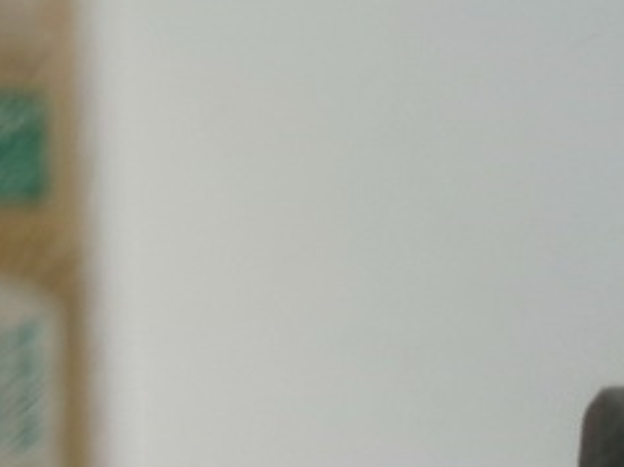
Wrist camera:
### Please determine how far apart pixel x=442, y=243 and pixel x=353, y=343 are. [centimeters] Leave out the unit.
4.0

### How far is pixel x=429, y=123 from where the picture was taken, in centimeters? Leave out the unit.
36.7

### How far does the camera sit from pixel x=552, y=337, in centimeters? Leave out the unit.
36.2

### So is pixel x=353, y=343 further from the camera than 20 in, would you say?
no

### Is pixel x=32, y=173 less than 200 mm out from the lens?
no

